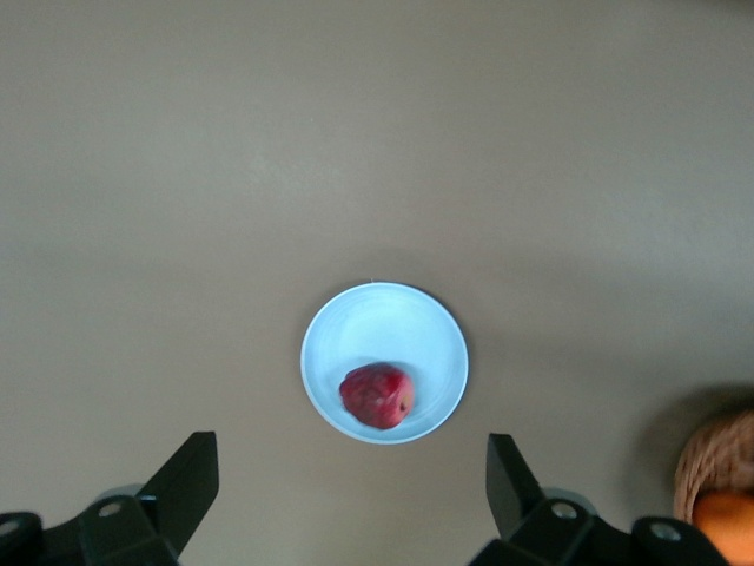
How far must I push the gripper forward so the fingertips line up with the blue plate at (383, 326)?
(A) 39 centimeters
(B) 5 centimeters
(C) 20 centimeters
(D) 10 centimeters
Answer: (A) 39 centimeters
Estimate the straight-line distance from the gripper tips to the apple at (378, 394).
(A) 62 centimeters
(B) 35 centimeters
Answer: (B) 35 centimeters
Based on this wrist cam shot, is the blue plate at (383, 326) left of where the TCP is now?
(A) Yes
(B) No
Answer: (B) No
